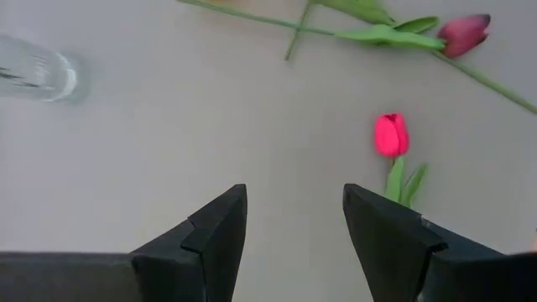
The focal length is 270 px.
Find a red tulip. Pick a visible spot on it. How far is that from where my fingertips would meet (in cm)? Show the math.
Where the fingertips would meet: at (295, 201), depth ≈ 11.0 cm
Red tulip: at (463, 33), depth ≈ 26.7 cm
Forward = object depth - fingertip depth = 26.7 - 11.0 = 15.7 cm
Right of the fingertips ≈ 18.2 cm
Down from the fingertips ≈ -13.9 cm
Total distance = √(forward² + right² + down²) = √(15.7² + 18.2² + (-13.9)²) = 27.8 cm
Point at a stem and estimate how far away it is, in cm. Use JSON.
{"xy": [303, 20], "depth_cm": 30.5}
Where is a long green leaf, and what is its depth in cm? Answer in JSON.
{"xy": [392, 181], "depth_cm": 29.6}
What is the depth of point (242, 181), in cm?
32.6
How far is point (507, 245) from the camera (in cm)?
30.8
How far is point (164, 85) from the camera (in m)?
0.33
